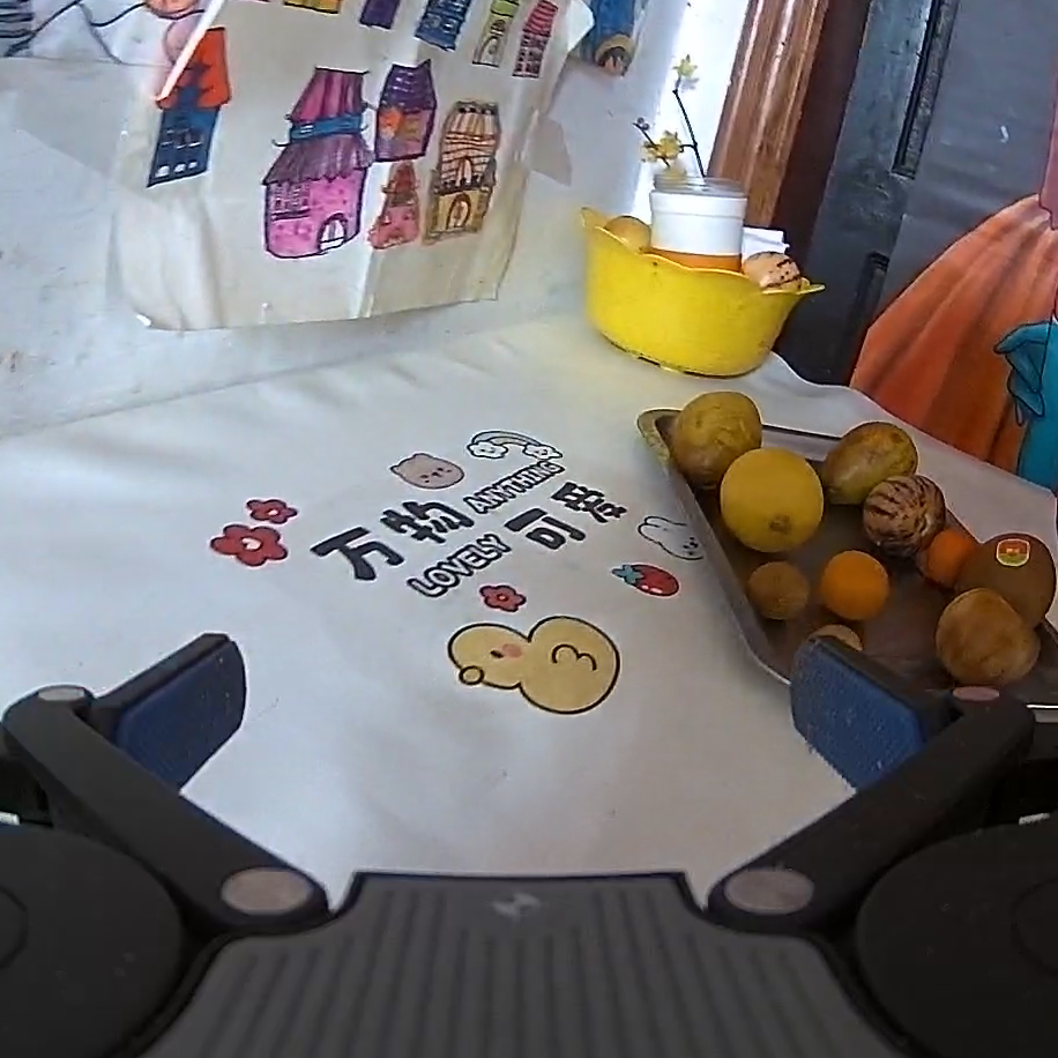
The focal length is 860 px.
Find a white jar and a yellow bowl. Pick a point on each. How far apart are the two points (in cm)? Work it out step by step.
White jar: pixel (698, 215), depth ≈ 68.0 cm
Yellow bowl: pixel (685, 319), depth ≈ 67.5 cm
Gap in the image plane ≈ 8.9 cm
Depth gap = 68.0 - 67.5 = 0.5 cm
Distance = sqrt(gap in the image plane^2 + depth gap^2) = sqrt(8.9^2 + 0.5^2) = 8.9 cm
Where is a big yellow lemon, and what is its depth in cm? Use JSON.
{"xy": [769, 491], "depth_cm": 42.5}
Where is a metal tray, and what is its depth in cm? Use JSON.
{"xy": [898, 636], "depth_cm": 39.1}
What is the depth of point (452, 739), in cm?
26.6
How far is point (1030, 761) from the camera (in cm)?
7.9
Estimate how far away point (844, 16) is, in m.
0.866
